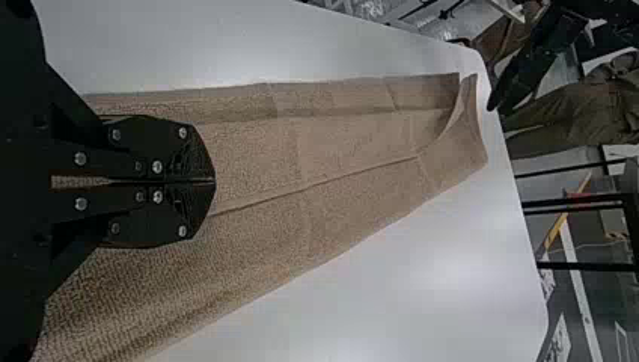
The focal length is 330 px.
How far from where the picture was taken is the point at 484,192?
22.70 inches

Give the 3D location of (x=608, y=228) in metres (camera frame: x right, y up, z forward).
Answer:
(3.767, -0.649, 4.304)

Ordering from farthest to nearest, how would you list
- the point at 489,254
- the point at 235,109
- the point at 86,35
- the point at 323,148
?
the point at 489,254 > the point at 323,148 > the point at 235,109 > the point at 86,35

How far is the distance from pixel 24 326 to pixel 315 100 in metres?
0.263

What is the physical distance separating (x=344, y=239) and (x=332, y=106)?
0.432 feet

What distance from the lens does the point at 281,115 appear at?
0.279m

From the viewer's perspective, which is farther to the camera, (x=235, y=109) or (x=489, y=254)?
(x=489, y=254)

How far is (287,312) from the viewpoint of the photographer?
0.858 ft

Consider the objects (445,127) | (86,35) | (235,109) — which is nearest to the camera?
(86,35)

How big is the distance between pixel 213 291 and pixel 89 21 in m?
0.184

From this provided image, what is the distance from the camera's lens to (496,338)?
502 millimetres

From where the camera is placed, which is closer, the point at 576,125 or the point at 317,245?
the point at 317,245

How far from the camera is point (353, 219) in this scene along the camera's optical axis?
12.53 inches

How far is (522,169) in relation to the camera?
298.8cm

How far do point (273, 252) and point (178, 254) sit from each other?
70 millimetres

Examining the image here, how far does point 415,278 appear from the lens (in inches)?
15.29

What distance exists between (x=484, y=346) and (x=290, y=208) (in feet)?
1.296

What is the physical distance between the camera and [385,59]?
16.44 inches

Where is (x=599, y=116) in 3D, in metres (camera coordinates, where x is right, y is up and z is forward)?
(1.405, 0.321, 1.658)

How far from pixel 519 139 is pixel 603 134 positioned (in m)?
0.403

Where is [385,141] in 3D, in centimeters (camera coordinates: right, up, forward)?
(6.8, 4.4, 36.9)

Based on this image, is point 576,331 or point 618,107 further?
point 576,331

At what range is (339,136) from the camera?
1.053ft
